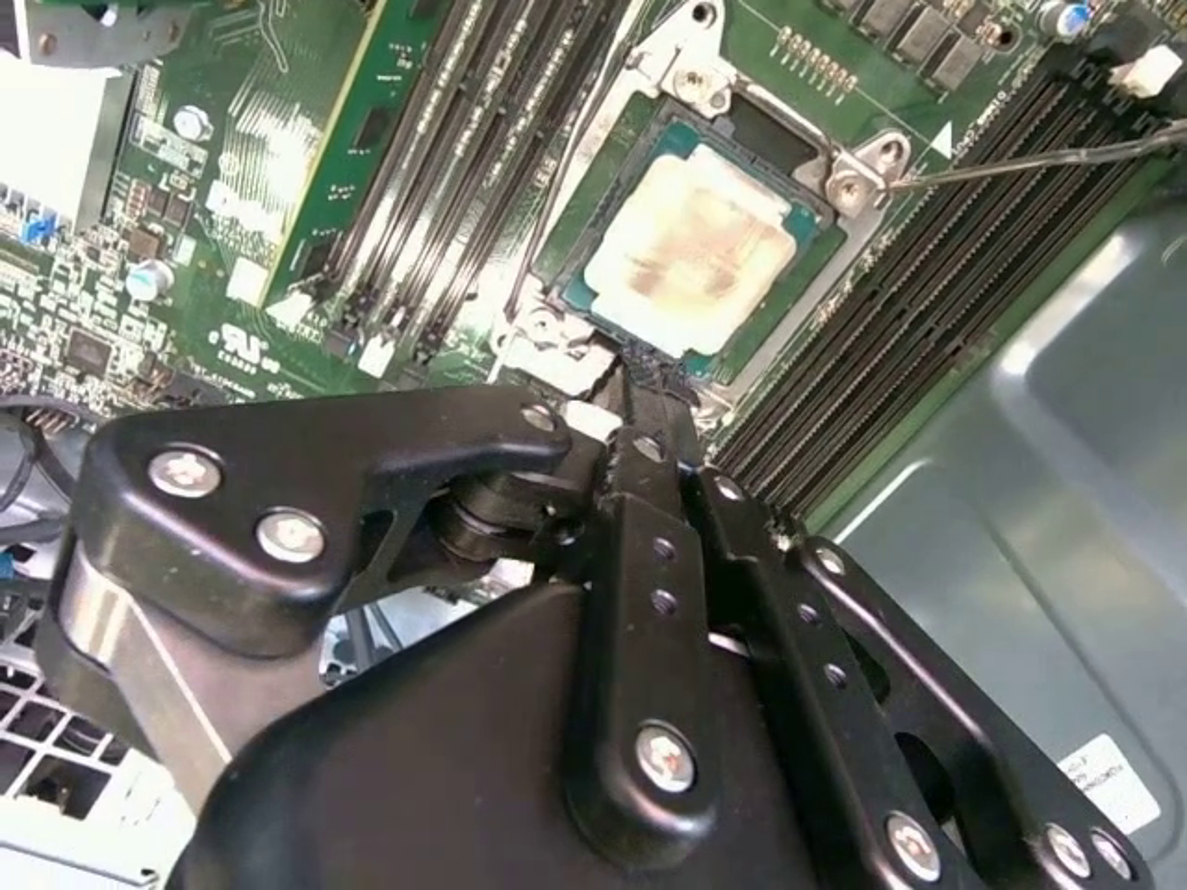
Compared to 2.1 cm, is the cpu at pixel <696, 243> wider? Write 1 for yes and 0 for no. -> 1
Estimate the real-world distance between the thin metal rod at pixel <1046, 160> and the cpu at pixel <696, 243>. Round it. -> roughly 8 cm
